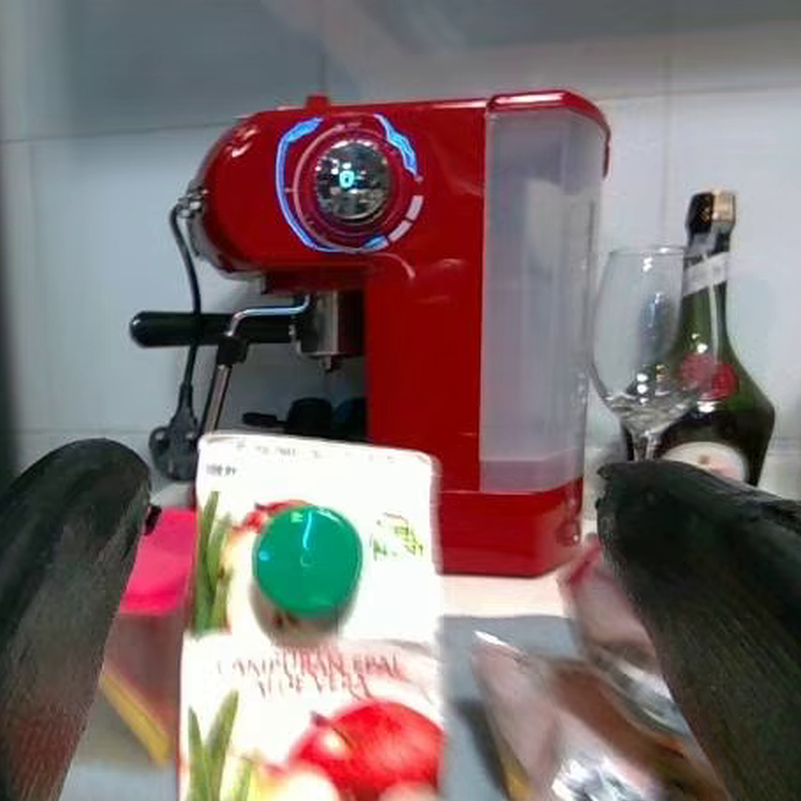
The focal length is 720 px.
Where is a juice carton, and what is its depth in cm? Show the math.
Location: (308, 659)
Endpoints: (183, 638), (437, 638)
Apparent size = 437 - 183 = 254 px
Physical size ≈ 6.7 cm
Distance from the camera = focal length × physical size / apparent size = 720 × 6.7 / 254 = 19.0 cm
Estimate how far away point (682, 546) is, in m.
0.081
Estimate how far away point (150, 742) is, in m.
0.240
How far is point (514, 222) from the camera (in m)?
0.405
